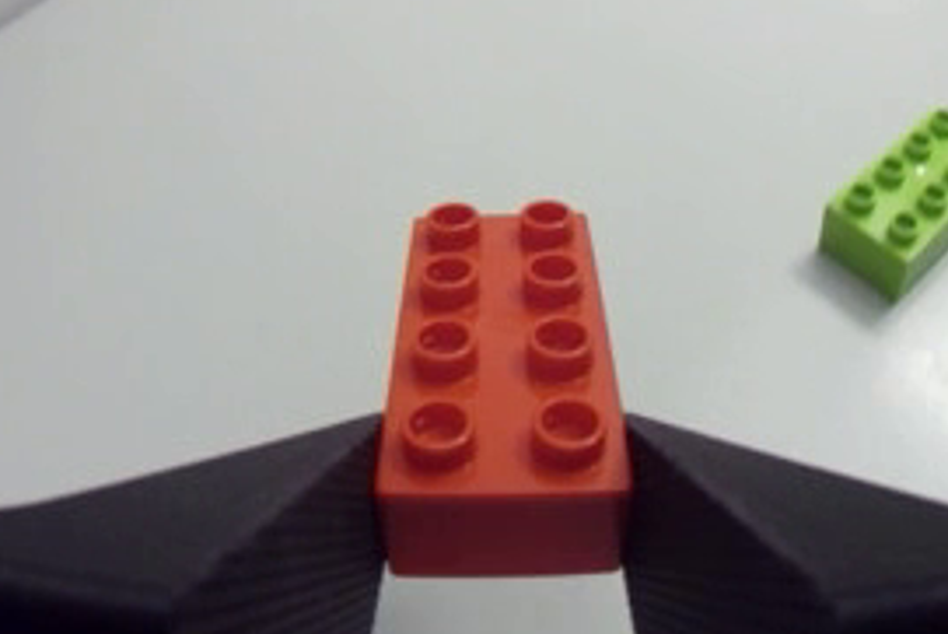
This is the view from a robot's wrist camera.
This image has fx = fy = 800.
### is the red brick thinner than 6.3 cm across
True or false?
True

